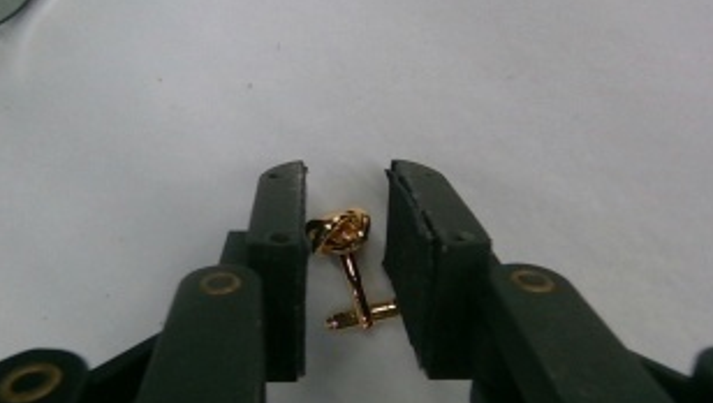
[request] Work out how far the surface at (121, 126) is from the camera's viewpoint.
[reply] approx. 11.0cm
[request] From this vantage point, how far off is the surface at (343, 75)?
[reply] approx. 11.4cm
[request] In the actual world, the surface at (653, 327) is how far from the surface at (397, 390)?
[reply] approx. 5.7cm
[request] Kindly provide the distance between the surface at (633, 38) and the surface at (121, 126).
[reply] approx. 11.8cm
[request] Find the distance between the surface at (653, 327) and the camera.
[reply] approx. 11.3cm
[request] Give me the range from the camera to the surface at (364, 267).
[reply] approx. 11.0cm
[request] Is the gap between the camera and the surface at (336, 255) smaller than 22cm? Return a boolean.
[reply] true
